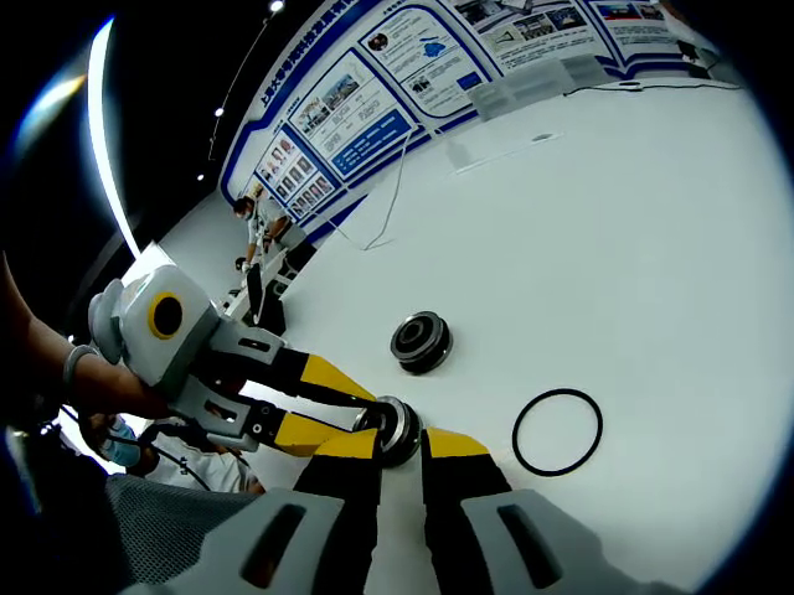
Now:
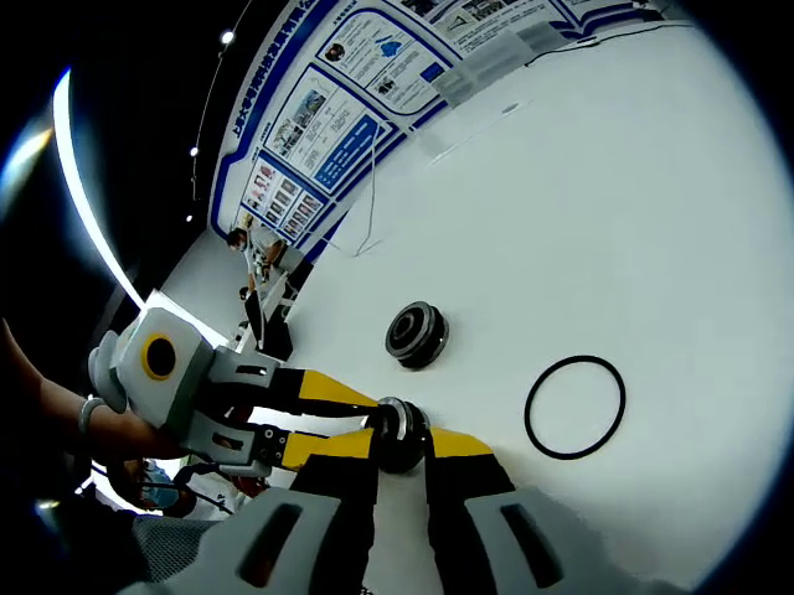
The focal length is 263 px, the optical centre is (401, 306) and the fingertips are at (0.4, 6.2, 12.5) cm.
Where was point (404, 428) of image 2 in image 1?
[401, 427]
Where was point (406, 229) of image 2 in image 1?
[421, 235]
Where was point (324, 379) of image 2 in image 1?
[327, 366]
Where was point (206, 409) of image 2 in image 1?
[202, 375]
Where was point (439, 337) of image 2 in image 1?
[444, 349]
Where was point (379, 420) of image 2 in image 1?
[376, 416]
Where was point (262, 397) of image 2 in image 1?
[262, 373]
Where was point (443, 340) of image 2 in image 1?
[446, 351]
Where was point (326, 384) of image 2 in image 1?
[329, 372]
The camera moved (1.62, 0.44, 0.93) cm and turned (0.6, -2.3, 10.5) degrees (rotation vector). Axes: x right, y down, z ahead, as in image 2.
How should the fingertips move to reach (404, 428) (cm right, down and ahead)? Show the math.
Same point in image 1: (401, 427)
Lens distortion: small
With the camera's turn undone = (401, 427) rotated by (-0.6, 2.3, -10.5) degrees = (434, 428)
Parallax in x = 434 - 404 = 30 px
Pixels from centre = 434 - 401 = 33 px
Depth = (focal length × move right - pixels from centre × move ahead) / parallax = (263 × 1.62 - 33 × 0.93) / 30 = (426.06 - 30.69) / 30 = 395.37 / 30 = 13.2 cm
Right of the camera ≈ 0.1 cm
Down from the camera ≈ 6.6 cm
Offset = (right, down, depth) - fingertips = (0.1, 6.6, 13.2) - (0.4, 6.2, 12.5) = (-0.3, 0.4, 0.7) cm
Is that point where the fingertips would close? maybe
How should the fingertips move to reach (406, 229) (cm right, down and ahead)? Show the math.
Same point in image 1: (421, 235)
Lens distortion: small
With the camera's turn undone = (421, 235) rotated by (-0.6, 2.3, -10.5) degrees = (418, 234)
Parallax in x = 418 - 406 = 12 px
Pixels from centre = 418 - 401 = 17 px
Depth = (focal length × move right - pixels from centre × move ahead) / parallax = (263 × 1.62 - 17 × 0.93) / 12 = (426.06 - 15.81) / 12 = 410.25 / 12 = 34.2 cm
Right of the camera ≈ 0.6 cm
Down from the camera ≈ -10.2 cm
Offset = (right, down, depth) - fingertips = (0.6, -10.2, 34.2) - (0.4, 6.2, 12.5) = (0.2, -16.4, 21.7) cm
Is that point where the fingertips would close? no
